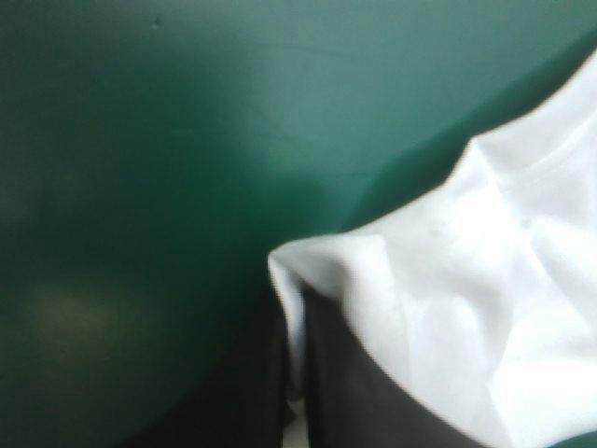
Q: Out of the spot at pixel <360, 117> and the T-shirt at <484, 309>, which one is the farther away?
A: In this photo, of the spot at pixel <360, 117> and the T-shirt at <484, 309>, the more distant one is the T-shirt at <484, 309>.
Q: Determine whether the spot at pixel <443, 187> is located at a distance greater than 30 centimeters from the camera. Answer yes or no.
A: No.
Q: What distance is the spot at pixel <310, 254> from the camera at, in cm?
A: The range from the camera to the spot at pixel <310, 254> is 10.7 centimeters.
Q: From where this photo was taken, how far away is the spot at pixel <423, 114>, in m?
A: Along the camera's viewing axis, the spot at pixel <423, 114> is 0.109 meters out.
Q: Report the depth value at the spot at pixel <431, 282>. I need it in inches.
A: The spot at pixel <431, 282> has a depth from the camera of 4.8 inches.
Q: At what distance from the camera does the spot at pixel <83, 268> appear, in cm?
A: The spot at pixel <83, 268> has a depth from the camera of 10.5 centimeters.
